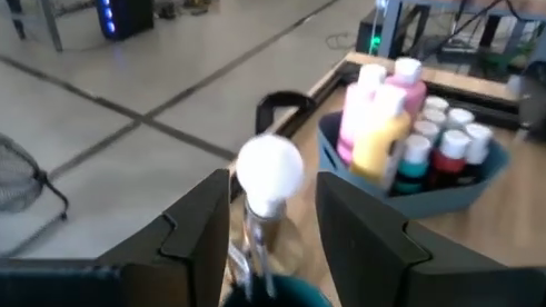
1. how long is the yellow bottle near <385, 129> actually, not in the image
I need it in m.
0.104
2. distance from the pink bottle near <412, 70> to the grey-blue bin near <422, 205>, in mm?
156
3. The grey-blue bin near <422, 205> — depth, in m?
0.415
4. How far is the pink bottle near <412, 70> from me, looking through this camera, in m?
0.411
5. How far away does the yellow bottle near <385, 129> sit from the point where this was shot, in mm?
365
